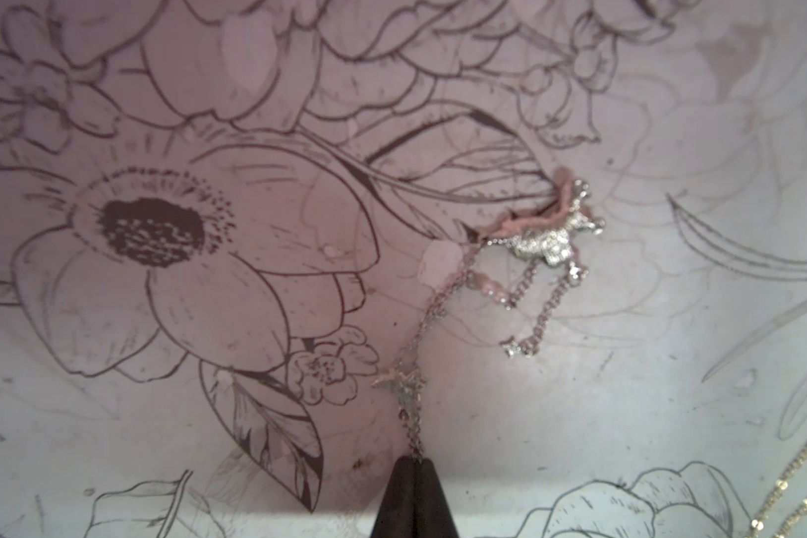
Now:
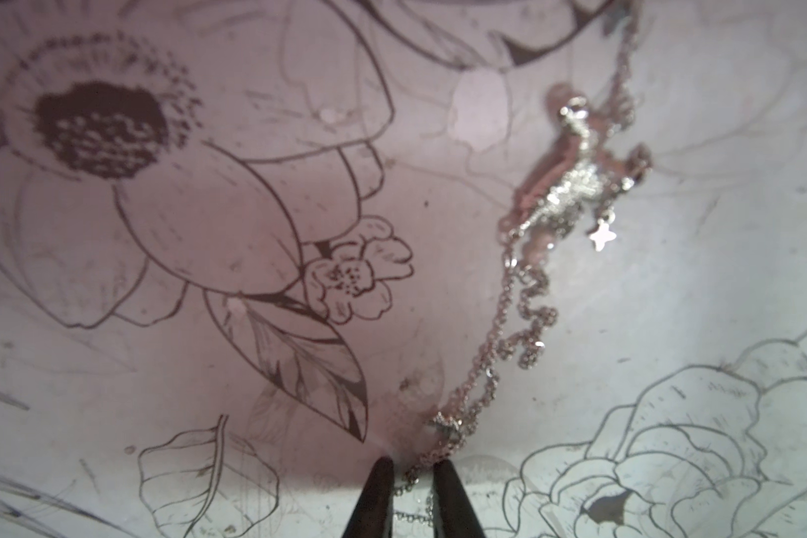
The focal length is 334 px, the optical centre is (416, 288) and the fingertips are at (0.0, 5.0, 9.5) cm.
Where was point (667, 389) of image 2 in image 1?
[577, 498]
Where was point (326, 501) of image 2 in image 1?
out of view
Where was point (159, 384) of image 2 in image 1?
[137, 434]
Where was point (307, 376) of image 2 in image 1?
[272, 445]
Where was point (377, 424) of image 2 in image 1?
[327, 497]
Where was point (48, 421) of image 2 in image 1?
[18, 454]
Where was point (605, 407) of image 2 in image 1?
[526, 508]
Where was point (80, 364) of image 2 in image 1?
[69, 406]
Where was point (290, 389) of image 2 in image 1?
[255, 455]
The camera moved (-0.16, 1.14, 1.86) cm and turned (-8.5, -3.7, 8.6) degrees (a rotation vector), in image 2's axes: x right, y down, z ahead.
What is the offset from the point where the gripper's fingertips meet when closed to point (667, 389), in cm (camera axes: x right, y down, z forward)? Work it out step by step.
Same point in image 1: (577, 498)
Lens distortion: small
Without the rotation = (577, 498) rotated by (8.5, 3.7, -8.6) degrees = (617, 414)
Parallax in x = 617 - 667 = -50 px
Pixels from centre = 617 - 416 = 201 px
Depth = (focal length * move right - pixels from centre * move ahead) / parallax = (334 * (-0.16) - 201 * 1.86) / (-50) = (-53.44 - 373.86) / (-50) = -427.3 / (-50) = 8.5 cm
Right of the camera: about 6.4 cm
Down from the camera: about 2.4 cm
From the fingertips = (right, down, depth) - fingertips = (6.4, 2.4, 8.5) - (0.0, 5.0, 9.5) = (6.4, -2.6, -1.0) cm
Would closing now pinch that exact spot? no
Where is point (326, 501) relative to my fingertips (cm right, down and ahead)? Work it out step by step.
Same point in image 1: out of view, so can't triangulate
Estimated depth: about 10.1 cm
Right of the camera: about -2.7 cm
Down from the camera: about 6.0 cm
From the fingertips = (right, down, depth) - fingertips = (-2.7, 6.0, 10.1) - (0.0, 5.0, 9.5) = (-2.7, 1.0, 0.6) cm
Would closing now pinch that exact spot? maybe
